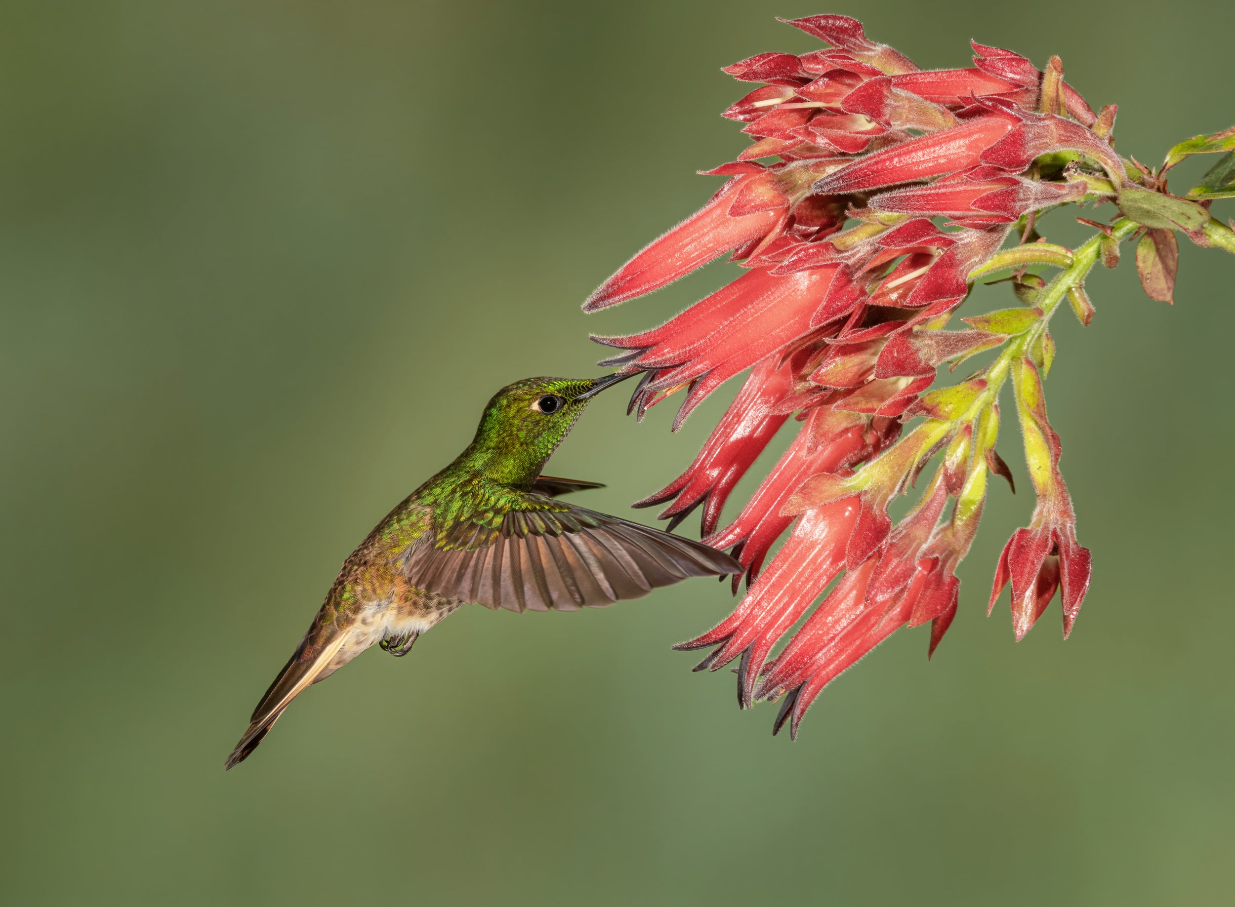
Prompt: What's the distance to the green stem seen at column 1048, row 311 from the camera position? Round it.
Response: 26 centimeters

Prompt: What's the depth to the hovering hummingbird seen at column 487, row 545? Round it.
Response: 31 centimeters

